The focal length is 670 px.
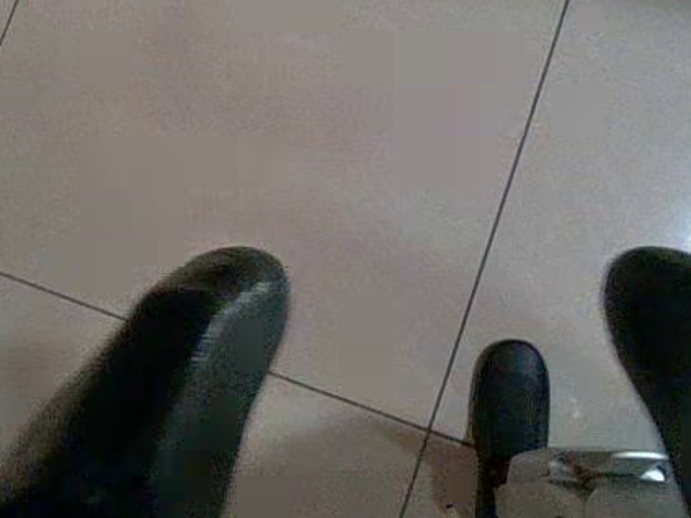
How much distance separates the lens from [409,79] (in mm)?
638

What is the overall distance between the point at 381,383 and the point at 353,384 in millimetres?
26

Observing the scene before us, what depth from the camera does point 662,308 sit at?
86 mm

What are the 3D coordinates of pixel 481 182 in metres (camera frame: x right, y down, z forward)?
(0.129, -0.073, 0.626)

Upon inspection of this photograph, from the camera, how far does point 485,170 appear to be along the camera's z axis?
626 mm

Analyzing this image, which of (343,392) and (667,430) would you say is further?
(343,392)

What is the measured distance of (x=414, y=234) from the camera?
631mm

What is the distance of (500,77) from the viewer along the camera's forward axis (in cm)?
62.5

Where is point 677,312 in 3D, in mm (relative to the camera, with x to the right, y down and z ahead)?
(42, 7, 82)

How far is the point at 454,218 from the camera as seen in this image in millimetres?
627

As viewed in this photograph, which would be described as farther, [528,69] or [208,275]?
[528,69]

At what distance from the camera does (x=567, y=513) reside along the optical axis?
293mm

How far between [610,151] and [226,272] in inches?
23.42

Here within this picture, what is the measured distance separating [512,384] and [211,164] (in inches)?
14.10

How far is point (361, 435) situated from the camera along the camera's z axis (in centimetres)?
64.8

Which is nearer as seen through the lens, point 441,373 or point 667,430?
point 667,430

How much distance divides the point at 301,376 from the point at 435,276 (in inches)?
6.29

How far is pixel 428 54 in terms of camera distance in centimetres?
63.5

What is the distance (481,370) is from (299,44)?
362 mm

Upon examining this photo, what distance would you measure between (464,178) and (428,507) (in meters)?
0.31

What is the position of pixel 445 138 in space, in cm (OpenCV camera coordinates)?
(9.6, -11.6, 63.2)
